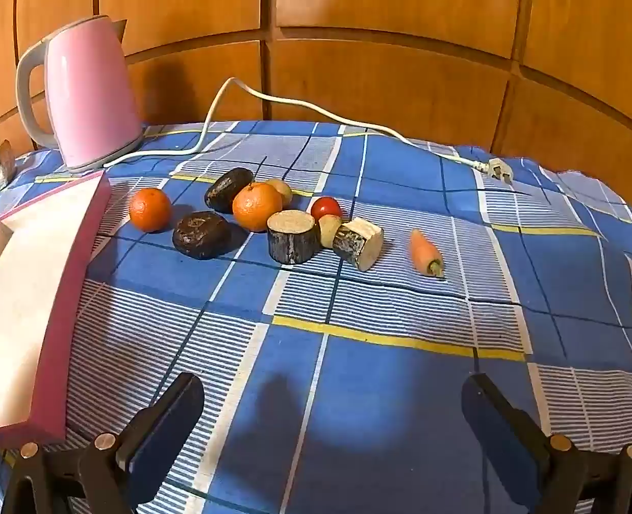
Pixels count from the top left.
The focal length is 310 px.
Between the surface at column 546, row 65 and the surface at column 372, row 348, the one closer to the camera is the surface at column 372, row 348.
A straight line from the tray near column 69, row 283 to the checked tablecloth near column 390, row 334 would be 22 cm long.
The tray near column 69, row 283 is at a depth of 17 cm.
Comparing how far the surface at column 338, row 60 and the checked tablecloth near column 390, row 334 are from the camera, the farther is the surface at column 338, row 60.
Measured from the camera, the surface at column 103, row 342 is 16 cm away.
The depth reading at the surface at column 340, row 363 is 16 cm.
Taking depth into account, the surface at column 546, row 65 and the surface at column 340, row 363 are 53 cm apart.
